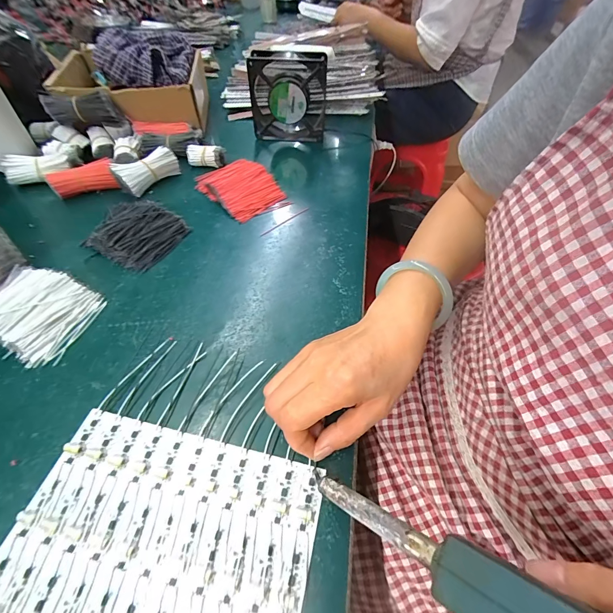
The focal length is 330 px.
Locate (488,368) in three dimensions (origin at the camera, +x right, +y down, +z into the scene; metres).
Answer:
(0.153, 0.052, 0.279)

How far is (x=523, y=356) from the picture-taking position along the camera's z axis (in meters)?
0.21

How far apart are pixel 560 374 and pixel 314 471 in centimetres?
17.1

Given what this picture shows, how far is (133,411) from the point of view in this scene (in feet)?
0.90

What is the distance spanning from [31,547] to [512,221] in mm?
379

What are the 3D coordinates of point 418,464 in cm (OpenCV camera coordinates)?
(9.6, 13.6, 28.5)

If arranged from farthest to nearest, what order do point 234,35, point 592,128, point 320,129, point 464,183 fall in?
point 234,35 → point 320,129 → point 464,183 → point 592,128

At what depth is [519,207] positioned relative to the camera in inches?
8.49

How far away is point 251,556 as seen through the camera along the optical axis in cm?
21.5

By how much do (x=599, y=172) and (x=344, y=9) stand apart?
1.14 meters

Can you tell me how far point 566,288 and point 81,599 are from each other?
33.2cm

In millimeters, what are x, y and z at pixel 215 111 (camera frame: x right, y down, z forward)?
(-171, -368, 625)

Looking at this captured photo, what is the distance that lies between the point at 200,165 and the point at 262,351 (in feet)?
1.18

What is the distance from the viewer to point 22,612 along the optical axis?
19.5 centimetres

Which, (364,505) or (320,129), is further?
(320,129)

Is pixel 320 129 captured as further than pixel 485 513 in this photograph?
Yes

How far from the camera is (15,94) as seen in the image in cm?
55.2

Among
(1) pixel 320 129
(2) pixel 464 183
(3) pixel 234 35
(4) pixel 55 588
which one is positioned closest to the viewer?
(4) pixel 55 588

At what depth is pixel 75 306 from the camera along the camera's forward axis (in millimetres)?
339

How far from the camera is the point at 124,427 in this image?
265 mm

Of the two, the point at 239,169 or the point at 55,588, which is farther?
the point at 239,169

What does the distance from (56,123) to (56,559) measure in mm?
586

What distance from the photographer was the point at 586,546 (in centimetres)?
22.0
